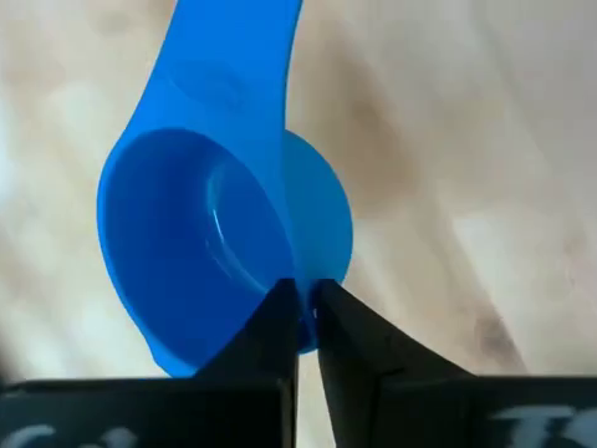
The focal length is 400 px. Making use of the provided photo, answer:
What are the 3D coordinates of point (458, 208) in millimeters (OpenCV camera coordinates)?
(73, -7, 190)

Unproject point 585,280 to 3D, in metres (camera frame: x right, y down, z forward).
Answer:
(0.123, 0.024, 0.181)

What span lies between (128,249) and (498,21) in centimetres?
16.6

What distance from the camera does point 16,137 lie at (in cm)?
27.5

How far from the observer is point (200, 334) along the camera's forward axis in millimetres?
131

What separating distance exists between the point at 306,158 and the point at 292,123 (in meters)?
0.10

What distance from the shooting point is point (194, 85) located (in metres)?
0.10

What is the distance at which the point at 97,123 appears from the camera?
0.25 meters

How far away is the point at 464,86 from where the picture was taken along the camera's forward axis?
0.577 feet

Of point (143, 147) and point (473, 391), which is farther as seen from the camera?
point (143, 147)

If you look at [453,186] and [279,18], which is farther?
[453,186]

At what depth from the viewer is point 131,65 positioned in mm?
227

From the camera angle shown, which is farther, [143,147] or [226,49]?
[143,147]

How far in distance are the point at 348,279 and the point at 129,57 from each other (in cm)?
17.7

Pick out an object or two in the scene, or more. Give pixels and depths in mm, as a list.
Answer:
- medium blue measuring cup (222, 237): 144 mm
- handle (238, 62): 91 mm

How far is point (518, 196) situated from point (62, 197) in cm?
28.1

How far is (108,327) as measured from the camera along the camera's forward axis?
297 mm

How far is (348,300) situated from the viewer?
9.1 centimetres
